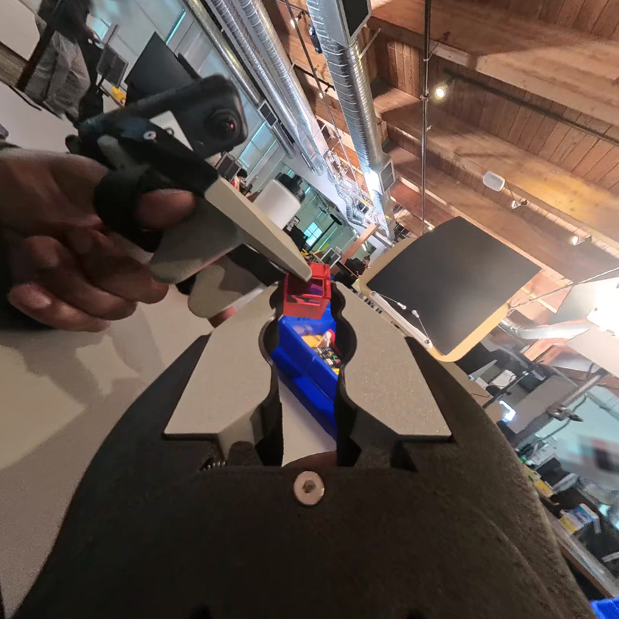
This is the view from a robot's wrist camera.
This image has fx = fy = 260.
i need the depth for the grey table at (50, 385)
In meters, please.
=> 0.137 meters
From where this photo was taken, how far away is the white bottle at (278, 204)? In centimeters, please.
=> 47.0 centimeters
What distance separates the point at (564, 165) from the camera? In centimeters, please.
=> 281.0 centimeters
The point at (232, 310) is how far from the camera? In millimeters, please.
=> 178 millimeters
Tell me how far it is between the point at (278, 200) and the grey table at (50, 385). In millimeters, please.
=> 415 millimeters
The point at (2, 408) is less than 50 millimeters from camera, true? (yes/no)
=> No
